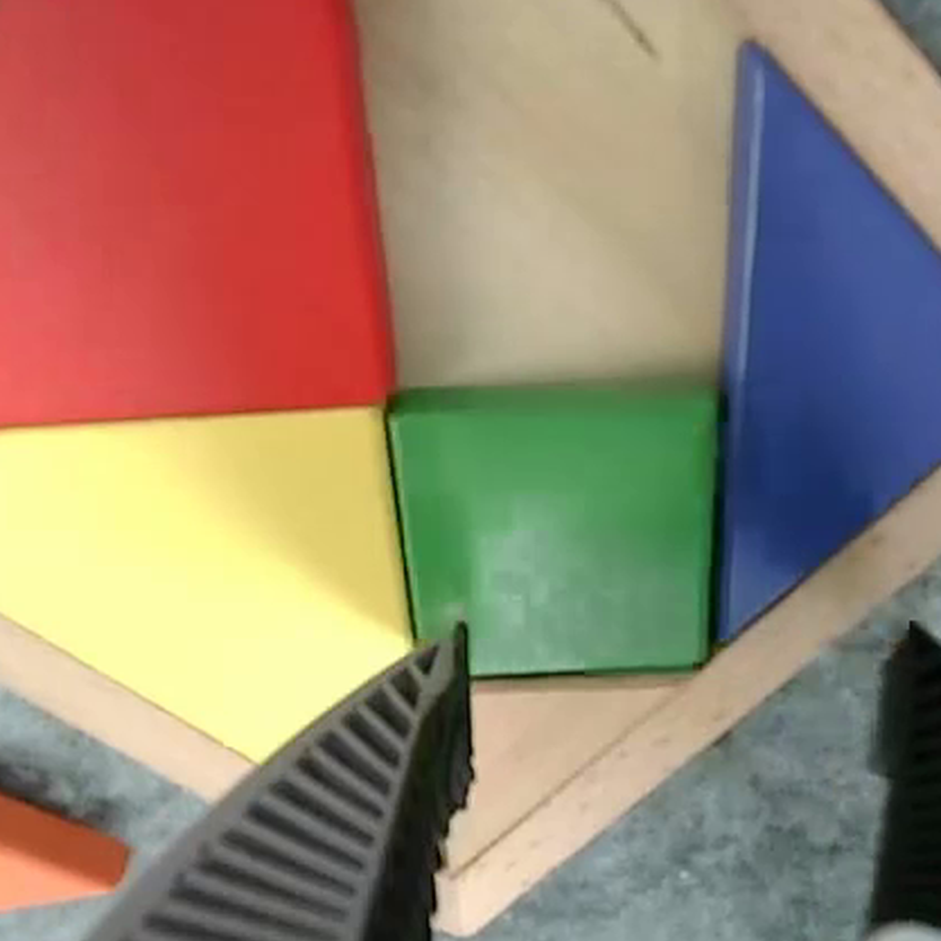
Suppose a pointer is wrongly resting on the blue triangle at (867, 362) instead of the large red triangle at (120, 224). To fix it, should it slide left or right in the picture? Left.
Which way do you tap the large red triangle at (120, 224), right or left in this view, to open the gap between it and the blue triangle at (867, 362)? Left.
